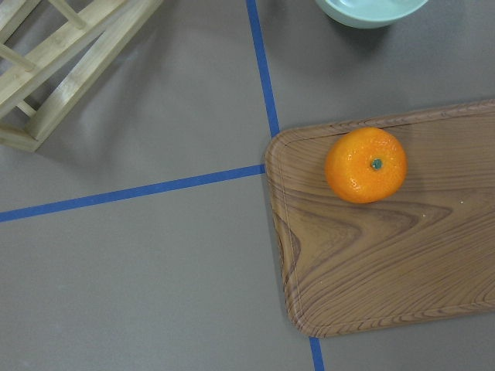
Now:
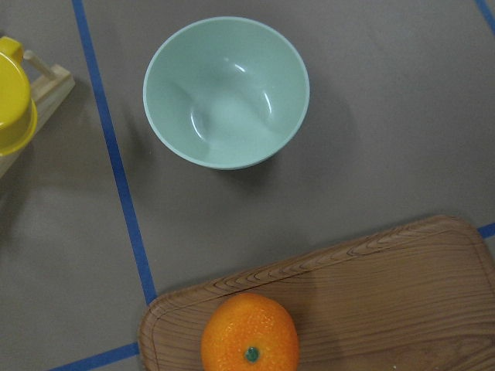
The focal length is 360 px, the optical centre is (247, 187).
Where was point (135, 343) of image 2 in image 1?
[261, 165]
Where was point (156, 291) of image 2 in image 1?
[280, 128]
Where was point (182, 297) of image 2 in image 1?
[304, 131]
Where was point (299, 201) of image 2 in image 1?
[406, 69]
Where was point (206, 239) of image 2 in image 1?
[325, 90]
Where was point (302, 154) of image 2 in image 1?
[413, 29]
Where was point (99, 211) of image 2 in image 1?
[236, 55]
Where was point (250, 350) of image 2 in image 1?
[375, 161]
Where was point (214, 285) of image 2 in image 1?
[331, 126]
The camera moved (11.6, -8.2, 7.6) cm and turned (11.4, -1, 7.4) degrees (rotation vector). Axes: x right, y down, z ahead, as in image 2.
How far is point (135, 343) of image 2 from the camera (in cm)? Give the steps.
Same point in image 1: (261, 165)
Lens distortion: small
With the camera's turn undone = (261, 165) rotated by (-11.4, 1, -7.4) degrees = (269, 235)
Shift in x = 269 − 135 = 134 px
Pixels from centre = 269 − 247 = 22 px
Depth = (focal length × move right − pixels from centre × move ahead) / shift = (360 × 11.6 − 22 × 7.6) / 134 = (4176 − 167.2) / 134 = 4008.8 / 134 = 29.9 cm
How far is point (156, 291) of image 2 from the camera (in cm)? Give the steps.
Same point in image 1: (280, 128)
Lens distortion: small
With the camera's turn undone = (280, 128) rotated by (-11.4, 1, -7.4) degrees = (283, 196)
Shift in x = 283 − 156 = 127 px
Pixels from centre = 283 − 247 = 36 px
Depth = (focal length × move right − pixels from centre × move ahead) / shift = (360 × 11.6 − 36 × 7.6) / 127 = (4176 − 273.6) / 127 = 3902.4 / 127 = 30.7 cm
